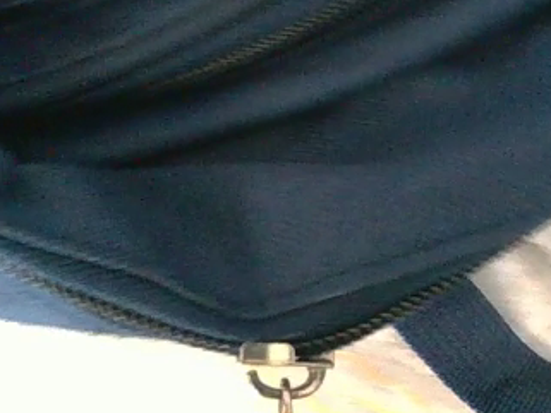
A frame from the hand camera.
**Question:** Camera distance of point column 508, row 271?
**Answer:** 18.2 cm.

**Question:** How much farther off is point column 43, row 403 than point column 66, row 137?
**Answer:** 4.6 cm.

**Question:** Camera distance of point column 364, row 383?
**Answer:** 19.0 cm.

**Question:** Find the depth of point column 83, row 381.
**Answer:** 21.2 cm.

**Question:** What's the range from the camera to point column 133, row 359?
**Answer:** 20.8 cm.

**Question:** what depth is point column 333, row 403 at
**Answer:** 19.2 cm.

